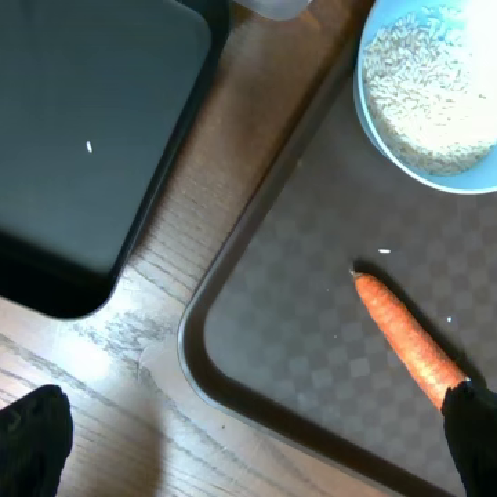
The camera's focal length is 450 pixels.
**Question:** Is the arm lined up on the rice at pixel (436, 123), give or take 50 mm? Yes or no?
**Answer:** No

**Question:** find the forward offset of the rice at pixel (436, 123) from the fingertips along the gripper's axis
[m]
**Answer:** 0.18 m

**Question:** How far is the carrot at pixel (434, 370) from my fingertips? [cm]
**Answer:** 21 cm

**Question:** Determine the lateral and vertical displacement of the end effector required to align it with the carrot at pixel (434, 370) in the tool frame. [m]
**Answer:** Right by 0.11 m and down by 0.11 m

